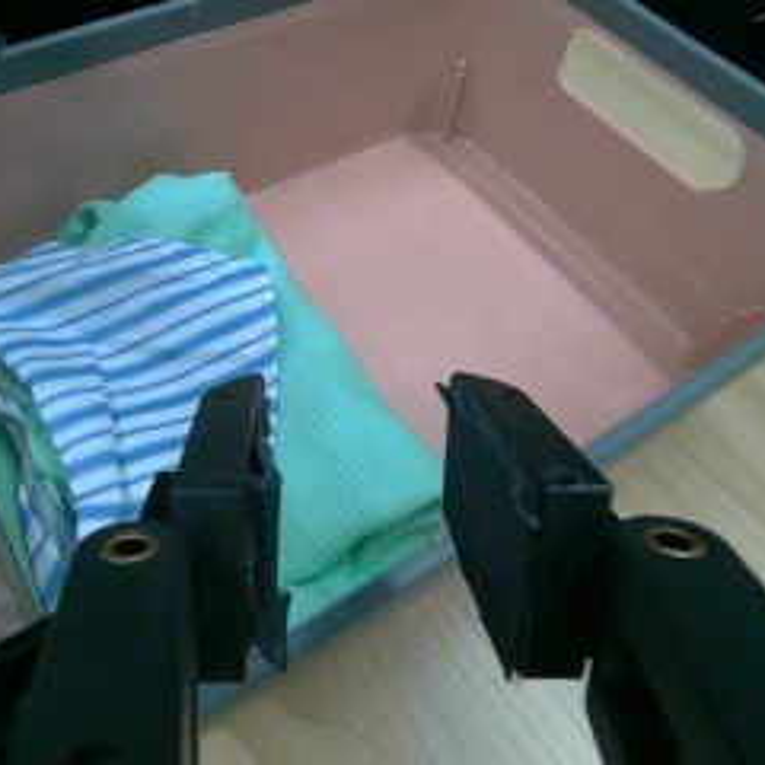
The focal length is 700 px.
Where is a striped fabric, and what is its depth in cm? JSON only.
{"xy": [100, 333], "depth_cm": 23.2}
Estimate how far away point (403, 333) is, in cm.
26.8
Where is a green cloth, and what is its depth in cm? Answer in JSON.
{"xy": [358, 466], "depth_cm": 20.6}
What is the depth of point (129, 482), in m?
0.20
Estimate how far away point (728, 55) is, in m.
1.27
